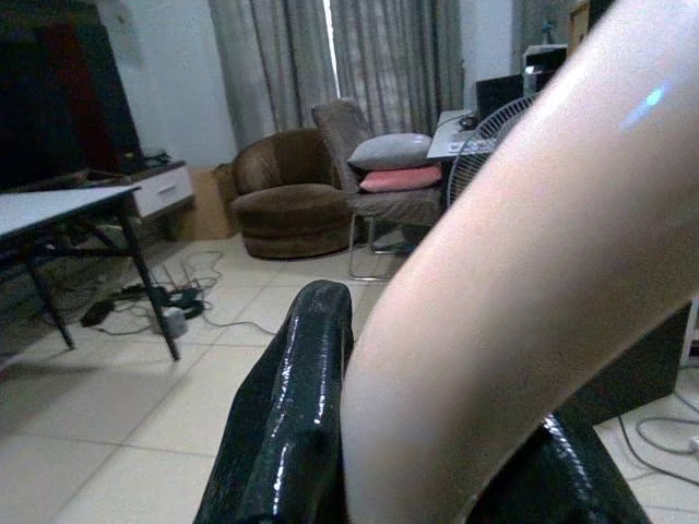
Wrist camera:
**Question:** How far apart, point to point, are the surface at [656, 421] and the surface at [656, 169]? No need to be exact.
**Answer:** 122 cm

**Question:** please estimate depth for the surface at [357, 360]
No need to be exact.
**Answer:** 6 cm

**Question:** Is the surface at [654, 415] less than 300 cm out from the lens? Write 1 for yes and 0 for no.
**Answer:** 1

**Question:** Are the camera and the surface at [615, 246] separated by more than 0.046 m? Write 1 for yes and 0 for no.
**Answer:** 1

